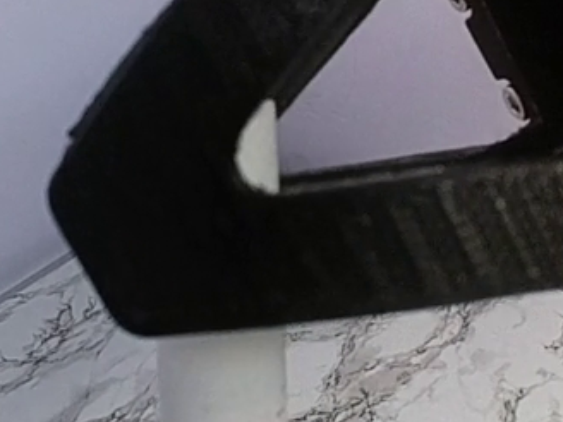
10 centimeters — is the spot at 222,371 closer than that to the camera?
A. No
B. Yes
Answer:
B
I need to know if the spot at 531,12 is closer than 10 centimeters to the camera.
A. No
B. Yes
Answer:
B
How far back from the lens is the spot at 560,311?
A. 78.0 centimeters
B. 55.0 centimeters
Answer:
B
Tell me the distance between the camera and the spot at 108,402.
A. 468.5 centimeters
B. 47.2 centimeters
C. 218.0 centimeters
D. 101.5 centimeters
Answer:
B
